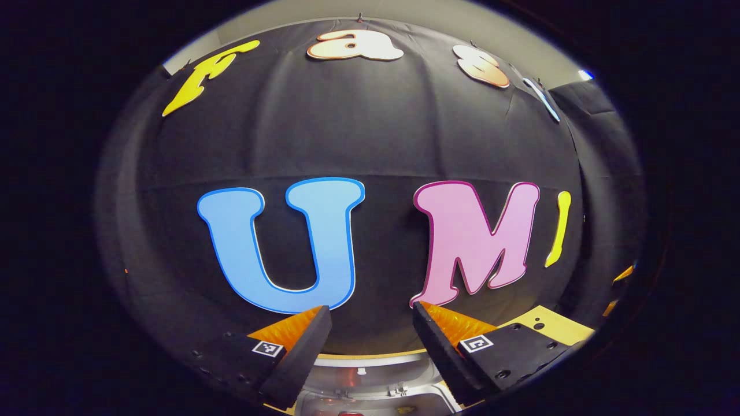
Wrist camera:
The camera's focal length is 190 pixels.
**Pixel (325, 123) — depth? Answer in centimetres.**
27.0 centimetres

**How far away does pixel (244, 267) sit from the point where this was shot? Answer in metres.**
0.274 metres

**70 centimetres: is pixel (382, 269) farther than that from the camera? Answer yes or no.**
no

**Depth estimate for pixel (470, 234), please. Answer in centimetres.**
32.5 centimetres

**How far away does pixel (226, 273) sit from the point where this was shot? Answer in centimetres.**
27.1 centimetres

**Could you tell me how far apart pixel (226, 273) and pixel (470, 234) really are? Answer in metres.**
0.499 metres

